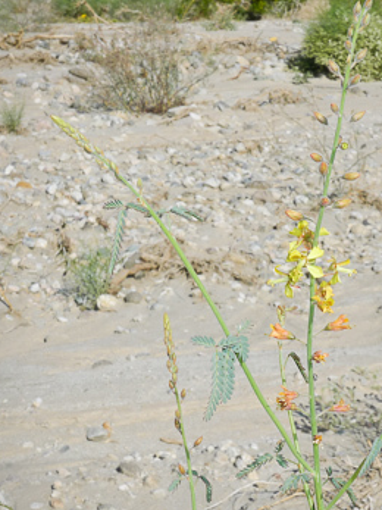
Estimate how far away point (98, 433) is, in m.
2.828
